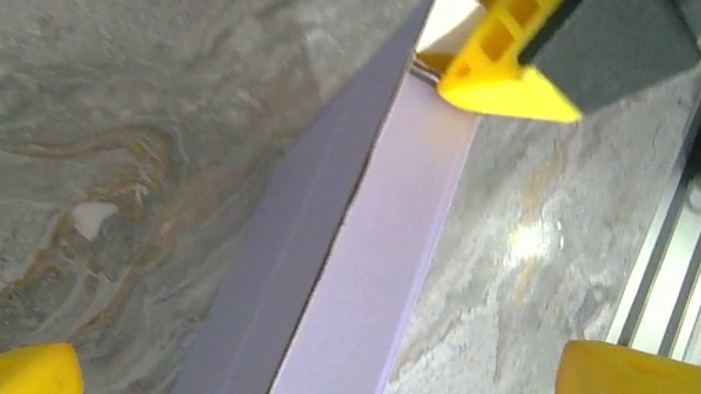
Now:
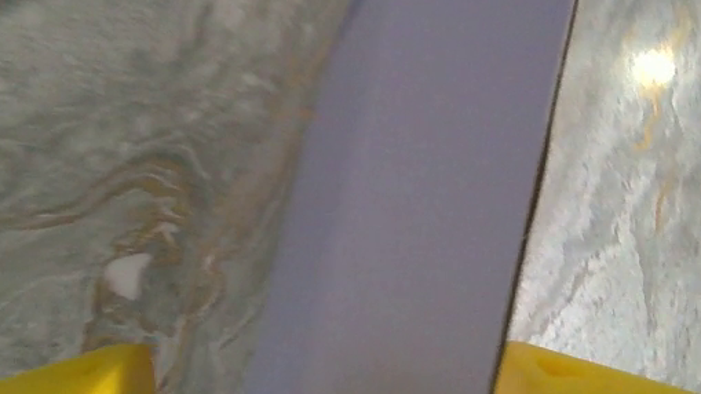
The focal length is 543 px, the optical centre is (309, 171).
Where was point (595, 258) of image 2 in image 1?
[467, 311]
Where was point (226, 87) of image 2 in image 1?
[223, 95]
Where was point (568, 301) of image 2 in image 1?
[440, 340]
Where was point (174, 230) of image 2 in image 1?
[144, 192]
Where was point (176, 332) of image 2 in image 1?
[119, 279]
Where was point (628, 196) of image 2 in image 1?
[500, 271]
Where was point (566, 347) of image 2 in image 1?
[431, 377]
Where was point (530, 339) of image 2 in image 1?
[405, 364]
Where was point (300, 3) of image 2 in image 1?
[298, 53]
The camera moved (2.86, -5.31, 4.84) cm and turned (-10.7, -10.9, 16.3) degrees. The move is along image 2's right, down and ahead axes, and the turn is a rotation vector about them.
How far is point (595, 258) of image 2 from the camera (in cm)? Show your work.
Match in image 1: (467, 311)
Lens distortion: small
Corrected for the turn = (467, 311) rotated by (10.7, 10.9, -16.3) degrees = (602, 147)
Disparity in y = 147 − 258 = -111 px
Pixels from centre = 147 − 171 = -24 px
Depth = (focal length × move down − pixels from centre × move ahead) ÷ disparity = (543 × (-5.31) − (-24) × 4.84) ÷ (-111) = (-2883.33 − (-116.16)) ÷ (-111) = -2767.17 ÷ (-111) = 24.9 cm
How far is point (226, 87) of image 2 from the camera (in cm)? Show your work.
Match in image 1: (223, 95)
Lens distortion: small
Corrected for the turn = (223, 95) rotated by (10.7, 10.9, -16.3) degrees = (292, 4)
Disparity in y = 4 − 87 = -83 px
Pixels from centre = 4 − 171 = -167 px
Depth = (focal length × move down − pixels from centre × move ahead) ÷ disparity = (543 × (-5.31) − (-167) × 4.84) ÷ (-83) = (-2883.33 − (-808.28)) ÷ (-83) = -2075.05 ÷ (-83) = 25.0 cm
